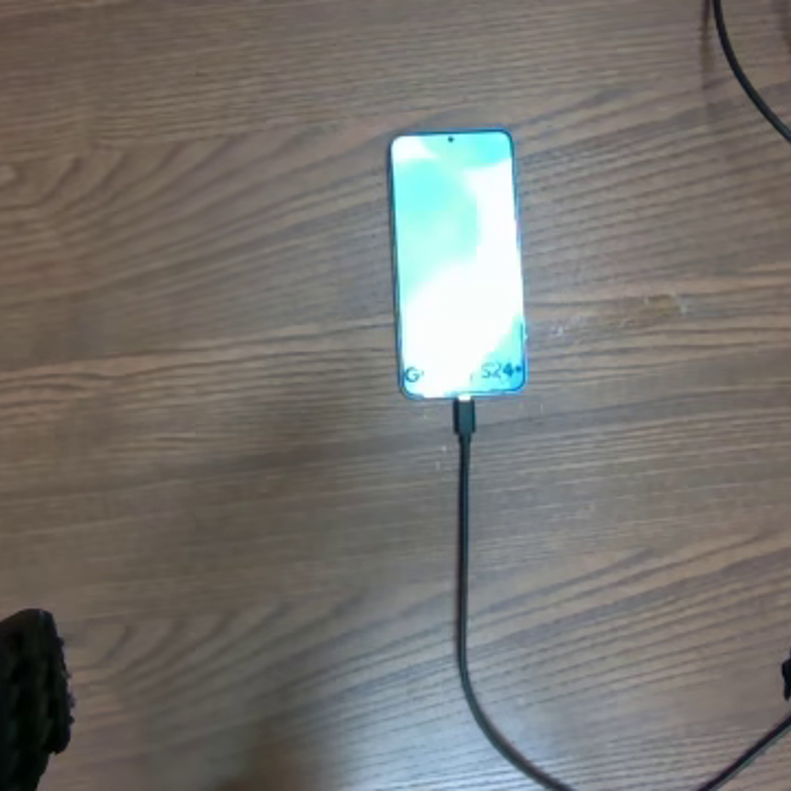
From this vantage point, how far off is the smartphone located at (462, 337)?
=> 42.6 cm
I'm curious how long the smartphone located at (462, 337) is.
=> 15.5 cm
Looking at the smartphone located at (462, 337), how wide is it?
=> 7.3 cm
